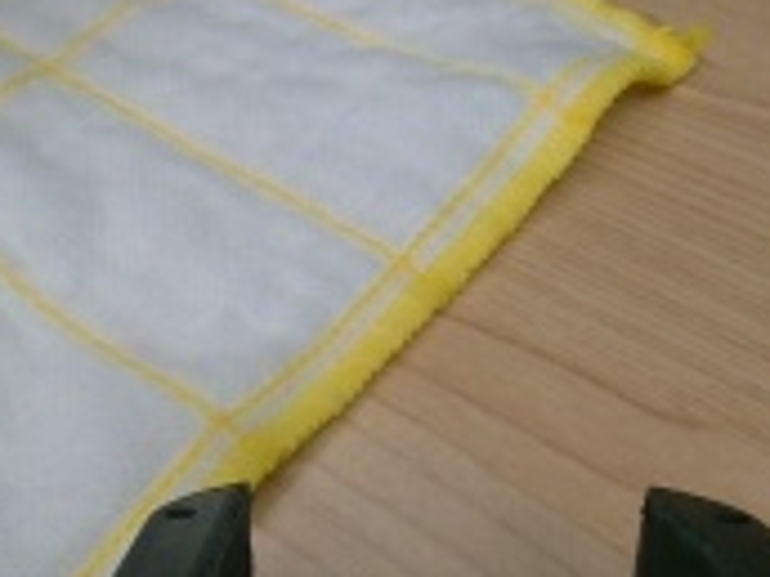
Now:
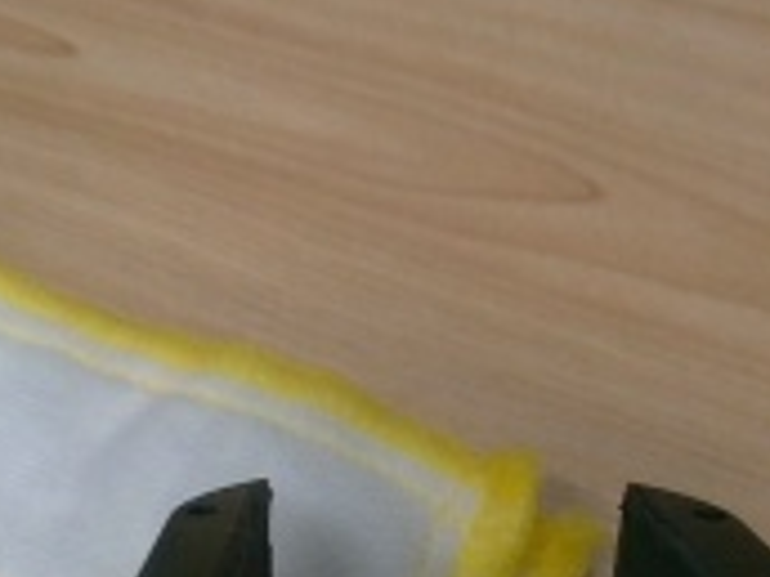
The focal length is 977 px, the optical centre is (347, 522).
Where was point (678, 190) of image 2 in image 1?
out of view
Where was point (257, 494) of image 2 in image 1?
on the gripper
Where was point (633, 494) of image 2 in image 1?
on the gripper
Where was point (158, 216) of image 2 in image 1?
out of view
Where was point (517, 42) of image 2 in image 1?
out of view
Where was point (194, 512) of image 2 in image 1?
on the gripper
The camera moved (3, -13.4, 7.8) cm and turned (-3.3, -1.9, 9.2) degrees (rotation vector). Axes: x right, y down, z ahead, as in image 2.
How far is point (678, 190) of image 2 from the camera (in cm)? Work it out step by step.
Same point in image 1: out of view, so can't triangulate
Estimated depth ≈ 14.9 cm
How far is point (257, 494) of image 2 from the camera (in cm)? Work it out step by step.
Same point in image 1: it moves with the camera, so can't triangulate
Estimated depth ≈ 9.5 cm
